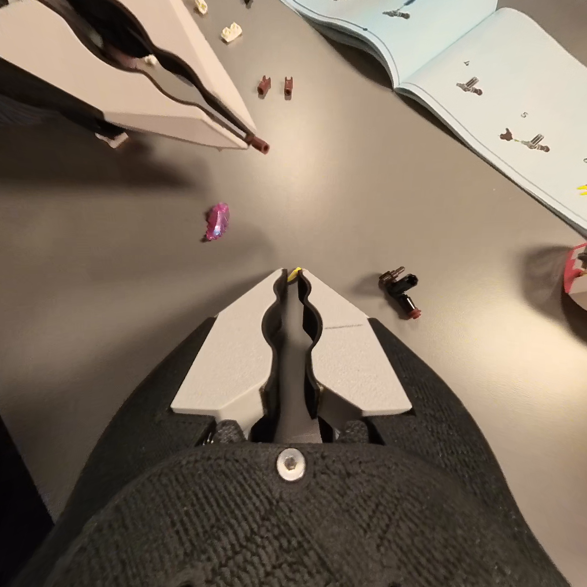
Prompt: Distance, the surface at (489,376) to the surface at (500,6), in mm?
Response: 312mm

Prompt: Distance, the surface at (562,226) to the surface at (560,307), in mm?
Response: 57mm

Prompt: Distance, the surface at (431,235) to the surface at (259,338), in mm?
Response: 138mm

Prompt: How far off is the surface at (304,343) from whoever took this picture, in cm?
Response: 15cm

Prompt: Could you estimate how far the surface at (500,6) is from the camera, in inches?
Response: 8in

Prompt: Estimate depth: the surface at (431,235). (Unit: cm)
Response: 16cm

